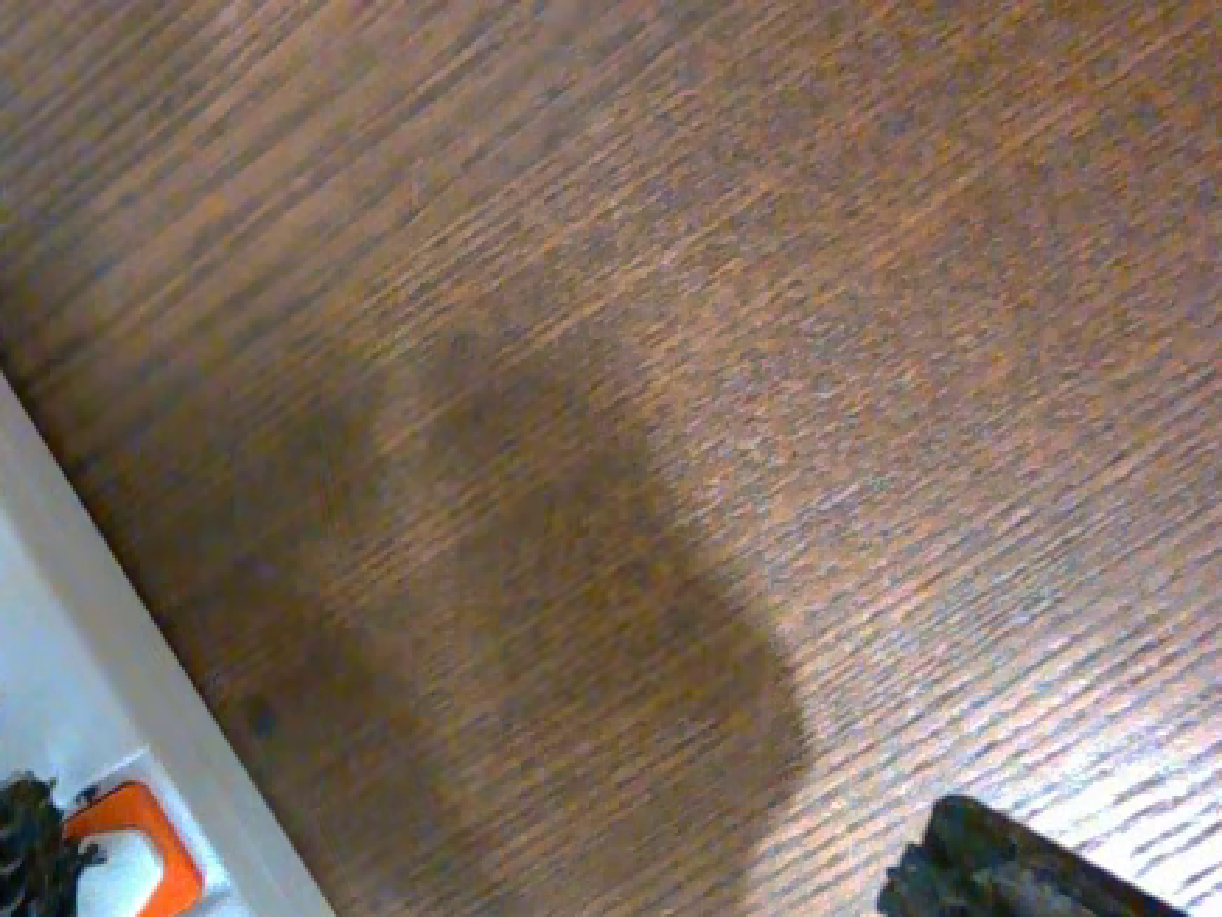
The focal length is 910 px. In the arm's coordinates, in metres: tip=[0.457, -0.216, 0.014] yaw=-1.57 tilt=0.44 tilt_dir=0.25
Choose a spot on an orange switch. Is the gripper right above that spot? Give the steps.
Orange switch: at (141, 887)
Where the gripper would land: (513, 764)
Offset right in the picture ≈ -0.040 m
Offset up in the picture ≈ -0.009 m
Picture right, in the arm's axes = (cos(yaw), sin(yaw)) = (cos(-1.57), sin(-1.57)) = (0.001, -1.000)
Picture up, in the arm's axes = (-sin(yaw), cos(yaw)) = (1.000, 0.001)
Move = offset right · picture right + offset up · picture up = -0.040 · (0.001, -1.000) + (-0.009) · (1.000, 0.001) = (-0.009, 0.040) m
Goal = tip + move = (0.457, -0.216) + (-0.009, 0.040) = (0.448, -0.176) m
Distance to move = √((-0.009)² + 0.040²) = 0.041 m
Lined up (within 0.02 m)? 0.041 ≥ 0.02, so no
